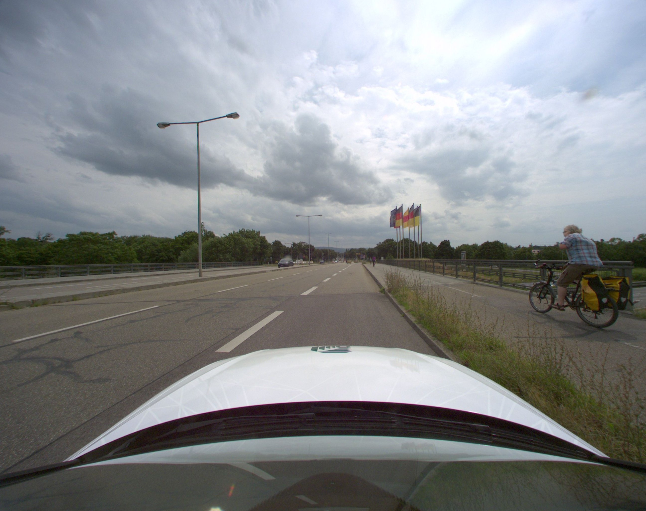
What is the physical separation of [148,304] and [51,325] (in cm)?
234

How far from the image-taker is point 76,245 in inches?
2444

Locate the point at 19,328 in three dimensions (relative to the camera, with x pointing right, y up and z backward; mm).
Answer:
(-6482, -1541, -5088)

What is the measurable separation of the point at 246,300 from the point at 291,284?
5746mm

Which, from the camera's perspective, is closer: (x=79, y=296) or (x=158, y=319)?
(x=158, y=319)

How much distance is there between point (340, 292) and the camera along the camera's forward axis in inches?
415

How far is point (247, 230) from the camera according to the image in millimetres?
65038

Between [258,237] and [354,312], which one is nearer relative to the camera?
[354,312]

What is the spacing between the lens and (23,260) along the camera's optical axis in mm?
68866

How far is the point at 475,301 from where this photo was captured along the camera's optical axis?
281 inches

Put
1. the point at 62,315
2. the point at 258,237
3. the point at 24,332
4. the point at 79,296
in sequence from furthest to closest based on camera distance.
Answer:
the point at 258,237
the point at 79,296
the point at 62,315
the point at 24,332

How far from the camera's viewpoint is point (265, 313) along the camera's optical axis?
6.73 meters

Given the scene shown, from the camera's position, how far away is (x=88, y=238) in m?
60.6

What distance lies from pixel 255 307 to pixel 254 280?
9.69 metres

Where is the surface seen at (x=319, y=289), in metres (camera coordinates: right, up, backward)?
(-0.37, -1.71, -11.84)

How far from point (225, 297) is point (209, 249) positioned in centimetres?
4827

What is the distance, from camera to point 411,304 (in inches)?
256

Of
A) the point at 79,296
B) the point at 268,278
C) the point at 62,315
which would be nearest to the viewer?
the point at 62,315

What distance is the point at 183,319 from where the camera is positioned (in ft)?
19.2

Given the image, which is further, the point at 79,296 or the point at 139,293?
the point at 139,293

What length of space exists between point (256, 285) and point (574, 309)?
12.4 meters

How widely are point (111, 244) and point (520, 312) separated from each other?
284 feet

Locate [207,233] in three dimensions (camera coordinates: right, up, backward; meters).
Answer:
(-35.89, 6.15, -72.20)
